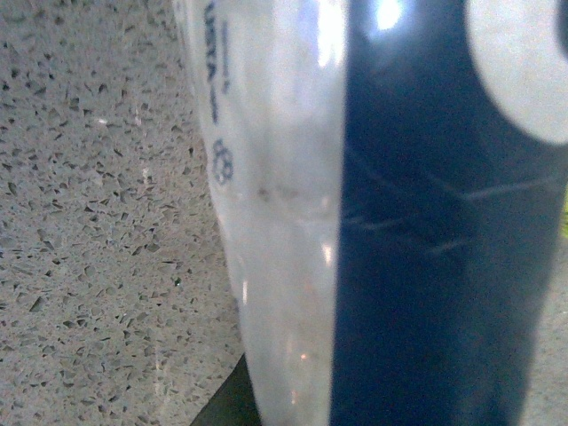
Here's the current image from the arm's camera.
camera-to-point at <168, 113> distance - 4.1 inches
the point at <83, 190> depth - 3.9 inches
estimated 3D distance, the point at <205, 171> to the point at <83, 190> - 1.4 inches
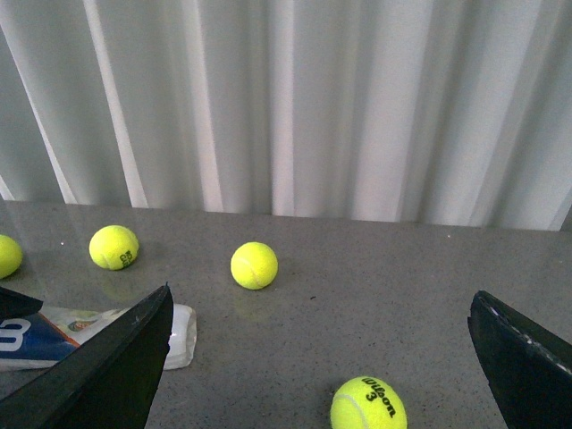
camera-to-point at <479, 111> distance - 23.2 inches
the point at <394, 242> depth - 25.1 inches
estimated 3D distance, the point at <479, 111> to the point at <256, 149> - 15.4 inches
